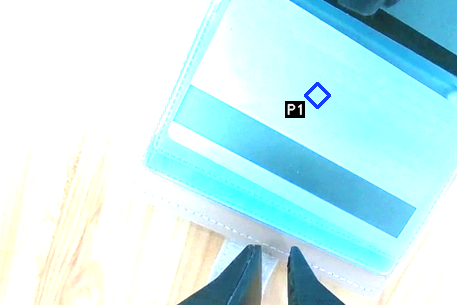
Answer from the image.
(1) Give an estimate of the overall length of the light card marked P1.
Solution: about 85 mm
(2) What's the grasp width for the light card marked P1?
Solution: about 53 mm
